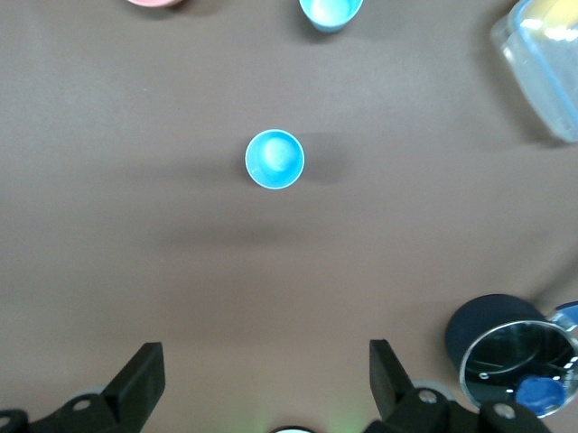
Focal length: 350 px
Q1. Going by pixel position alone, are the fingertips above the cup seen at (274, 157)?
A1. no

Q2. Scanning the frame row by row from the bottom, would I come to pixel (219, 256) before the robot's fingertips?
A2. no

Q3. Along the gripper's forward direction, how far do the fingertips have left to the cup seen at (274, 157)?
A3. 360 millimetres

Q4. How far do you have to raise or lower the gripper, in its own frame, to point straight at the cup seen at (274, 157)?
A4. 107 millimetres up

